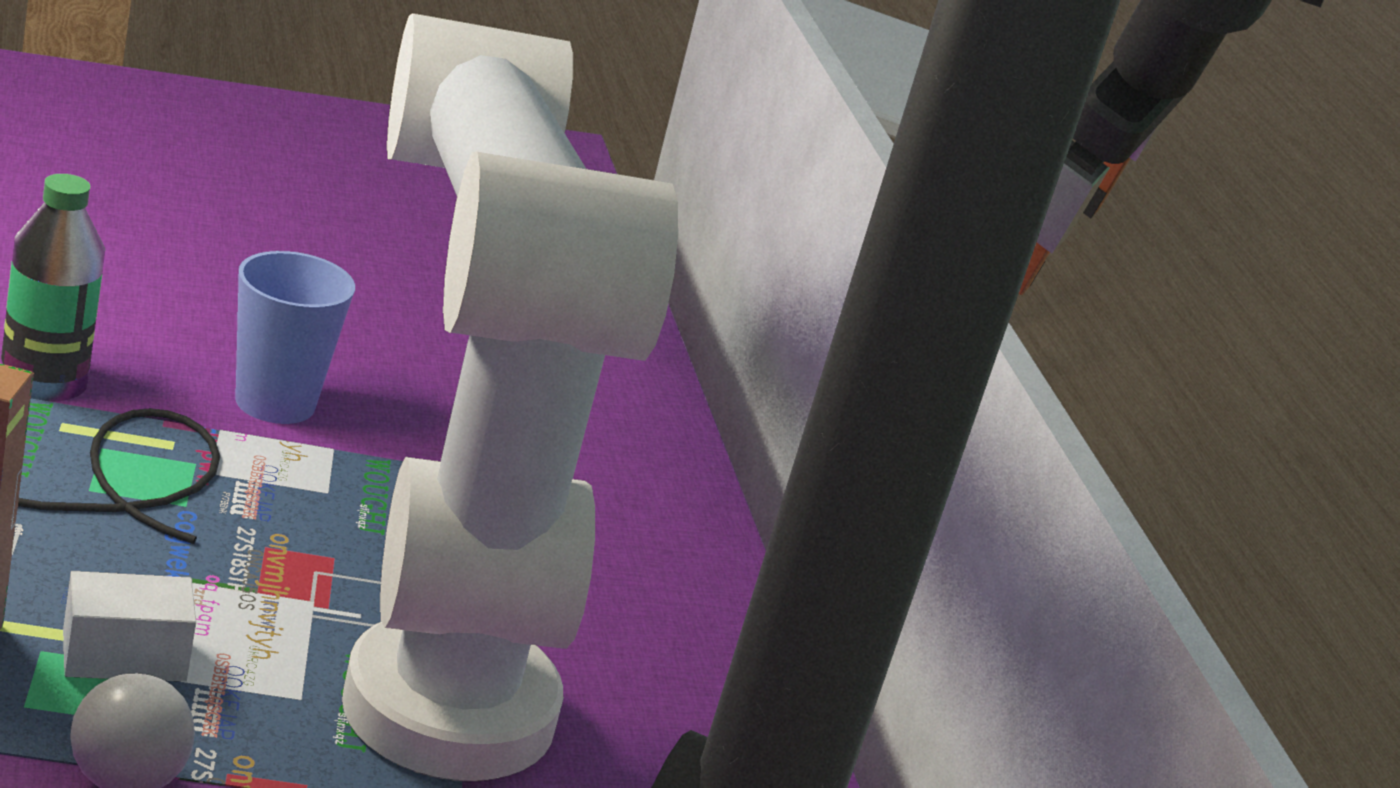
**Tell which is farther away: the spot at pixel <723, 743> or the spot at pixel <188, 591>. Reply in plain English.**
Of the spot at pixel <723, 743> and the spot at pixel <188, 591>, the one sitting further away is the spot at pixel <188, 591>.

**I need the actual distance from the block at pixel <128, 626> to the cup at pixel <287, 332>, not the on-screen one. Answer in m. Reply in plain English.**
The straight-line distance between the block at pixel <128, 626> and the cup at pixel <287, 332> is 0.33m.

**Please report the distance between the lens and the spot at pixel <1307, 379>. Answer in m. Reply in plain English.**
The spot at pixel <1307, 379> lies at roughly 3.90m from the camera.

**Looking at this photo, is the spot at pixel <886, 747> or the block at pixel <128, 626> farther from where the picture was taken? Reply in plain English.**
Of the spot at pixel <886, 747> and the block at pixel <128, 626>, the one farther from the camera is the spot at pixel <886, 747>.

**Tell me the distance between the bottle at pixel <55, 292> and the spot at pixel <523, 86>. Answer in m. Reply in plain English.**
The distance separating the bottle at pixel <55, 292> and the spot at pixel <523, 86> is roughly 0.37m.

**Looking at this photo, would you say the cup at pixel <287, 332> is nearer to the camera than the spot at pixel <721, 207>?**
Yes.

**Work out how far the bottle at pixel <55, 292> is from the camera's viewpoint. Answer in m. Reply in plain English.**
Seen from the camera, the bottle at pixel <55, 292> lies at a depth of 1.59m.

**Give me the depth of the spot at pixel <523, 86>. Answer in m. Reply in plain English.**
The estimated depth of the spot at pixel <523, 86> from the camera is 1.48m.

